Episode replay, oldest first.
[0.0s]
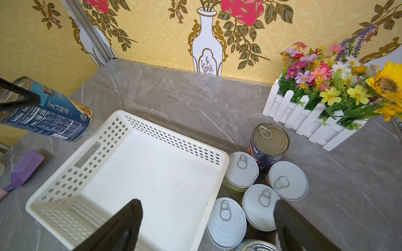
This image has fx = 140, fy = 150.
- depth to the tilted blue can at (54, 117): 0.258 meters
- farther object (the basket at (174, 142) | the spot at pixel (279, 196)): the basket at (174, 142)
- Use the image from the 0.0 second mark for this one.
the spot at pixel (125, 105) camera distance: 0.520 meters
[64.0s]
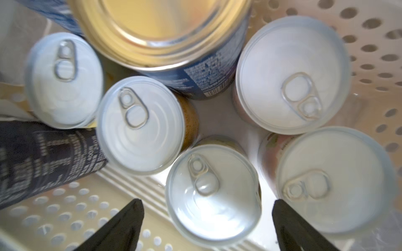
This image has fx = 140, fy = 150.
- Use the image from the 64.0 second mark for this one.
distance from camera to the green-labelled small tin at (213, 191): 0.108 meters
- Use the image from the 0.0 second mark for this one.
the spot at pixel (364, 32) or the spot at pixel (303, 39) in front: the spot at pixel (364, 32)
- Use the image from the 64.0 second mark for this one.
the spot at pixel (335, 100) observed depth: 0.093 meters
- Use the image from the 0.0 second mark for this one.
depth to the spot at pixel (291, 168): 0.302 meters
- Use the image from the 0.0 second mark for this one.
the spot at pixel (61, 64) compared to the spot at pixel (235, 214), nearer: the spot at pixel (235, 214)
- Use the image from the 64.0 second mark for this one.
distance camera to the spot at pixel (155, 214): 0.181 meters
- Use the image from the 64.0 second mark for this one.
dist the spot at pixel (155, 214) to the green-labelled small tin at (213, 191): 0.119 meters
